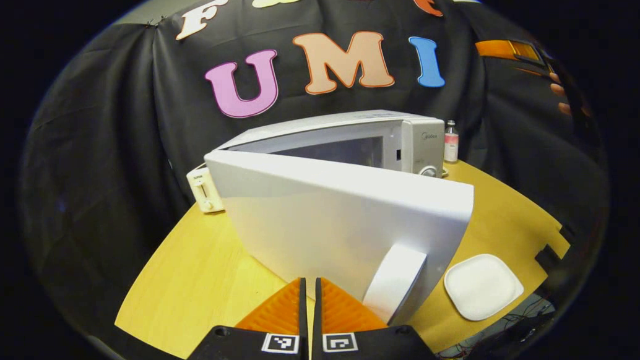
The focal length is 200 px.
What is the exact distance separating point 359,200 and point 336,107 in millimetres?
666

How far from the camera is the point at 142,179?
54.3cm

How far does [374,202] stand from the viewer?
106 mm

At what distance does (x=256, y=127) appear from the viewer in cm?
71.6

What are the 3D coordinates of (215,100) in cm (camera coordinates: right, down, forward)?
(-41.3, -37.5, 65.8)

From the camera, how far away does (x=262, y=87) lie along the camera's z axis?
0.647 meters

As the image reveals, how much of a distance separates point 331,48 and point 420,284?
2.589ft

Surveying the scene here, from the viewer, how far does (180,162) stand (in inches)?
27.14

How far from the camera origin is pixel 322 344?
0.185ft

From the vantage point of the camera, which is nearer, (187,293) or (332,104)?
(187,293)

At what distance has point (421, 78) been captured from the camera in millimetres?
618

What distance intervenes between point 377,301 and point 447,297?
0.673ft

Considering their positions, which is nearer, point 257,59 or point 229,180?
point 229,180

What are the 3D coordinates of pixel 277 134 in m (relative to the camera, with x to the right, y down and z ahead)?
(-0.060, -0.075, 0.275)

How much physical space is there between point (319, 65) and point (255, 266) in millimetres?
725

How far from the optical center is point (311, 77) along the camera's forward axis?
2.065 feet

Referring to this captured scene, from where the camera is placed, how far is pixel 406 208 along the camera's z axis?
0.309 ft

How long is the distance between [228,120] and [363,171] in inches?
29.26

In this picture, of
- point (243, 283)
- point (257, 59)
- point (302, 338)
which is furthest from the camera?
point (257, 59)

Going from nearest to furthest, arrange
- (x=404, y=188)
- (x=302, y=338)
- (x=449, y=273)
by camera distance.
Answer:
(x=302, y=338) < (x=404, y=188) < (x=449, y=273)

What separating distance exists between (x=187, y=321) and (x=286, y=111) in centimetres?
75.4

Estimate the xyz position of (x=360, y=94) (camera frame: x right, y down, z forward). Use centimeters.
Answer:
(15.4, -36.8, 67.1)

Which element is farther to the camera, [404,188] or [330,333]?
[404,188]
